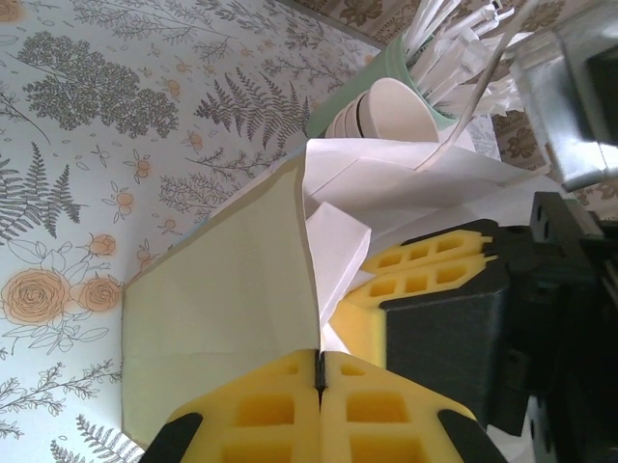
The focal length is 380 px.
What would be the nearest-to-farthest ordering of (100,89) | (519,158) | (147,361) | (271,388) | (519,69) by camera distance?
(271,388) → (519,69) → (147,361) → (100,89) → (519,158)

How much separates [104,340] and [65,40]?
0.862ft

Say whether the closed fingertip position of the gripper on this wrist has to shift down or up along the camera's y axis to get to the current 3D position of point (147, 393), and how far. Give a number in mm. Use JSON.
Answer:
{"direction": "down", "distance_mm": 66}

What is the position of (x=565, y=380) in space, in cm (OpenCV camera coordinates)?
(7.3, 4.3, 10.7)

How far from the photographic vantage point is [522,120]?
80.5 cm

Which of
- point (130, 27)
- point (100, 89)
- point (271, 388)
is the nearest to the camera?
point (271, 388)

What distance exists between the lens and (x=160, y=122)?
0.361m

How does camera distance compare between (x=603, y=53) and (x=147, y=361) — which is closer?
(x=603, y=53)

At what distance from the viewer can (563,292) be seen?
10.0 cm

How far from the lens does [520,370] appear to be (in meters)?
0.112

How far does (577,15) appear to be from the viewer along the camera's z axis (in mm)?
82

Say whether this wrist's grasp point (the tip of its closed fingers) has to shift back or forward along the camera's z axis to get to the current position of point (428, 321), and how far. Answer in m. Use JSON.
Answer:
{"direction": "forward", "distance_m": 0.019}

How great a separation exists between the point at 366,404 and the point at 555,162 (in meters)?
0.082

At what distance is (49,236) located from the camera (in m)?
0.285

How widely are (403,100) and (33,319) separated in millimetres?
341

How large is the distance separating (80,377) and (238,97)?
1.015ft

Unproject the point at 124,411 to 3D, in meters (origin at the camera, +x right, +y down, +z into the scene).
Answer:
(-0.141, 0.134, 0.278)

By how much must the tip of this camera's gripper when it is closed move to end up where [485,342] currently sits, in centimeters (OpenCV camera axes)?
(4.8, -0.2, 1.5)

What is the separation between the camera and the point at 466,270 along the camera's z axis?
11.7cm

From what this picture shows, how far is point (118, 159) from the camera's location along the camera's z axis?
329 mm

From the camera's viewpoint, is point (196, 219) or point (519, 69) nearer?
point (519, 69)

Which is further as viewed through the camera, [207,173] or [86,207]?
[207,173]

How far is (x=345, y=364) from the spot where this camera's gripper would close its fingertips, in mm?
14

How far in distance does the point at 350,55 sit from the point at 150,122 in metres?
0.334

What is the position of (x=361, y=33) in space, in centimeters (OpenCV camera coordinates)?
(8.0, -32.5, 61.0)

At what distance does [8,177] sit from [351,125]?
269 millimetres

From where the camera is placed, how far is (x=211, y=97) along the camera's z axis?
15.80 inches
